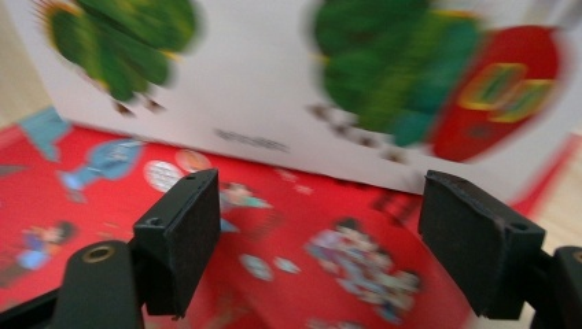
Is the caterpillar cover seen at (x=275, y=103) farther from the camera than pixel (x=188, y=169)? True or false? False.
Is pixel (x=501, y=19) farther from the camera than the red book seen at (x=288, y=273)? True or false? False.
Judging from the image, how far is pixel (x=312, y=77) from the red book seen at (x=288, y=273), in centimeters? 6 cm.
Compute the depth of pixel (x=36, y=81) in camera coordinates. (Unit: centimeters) 15 cm.
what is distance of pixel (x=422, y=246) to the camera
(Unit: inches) 4 in.
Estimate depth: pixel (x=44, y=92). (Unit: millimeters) 151 mm.
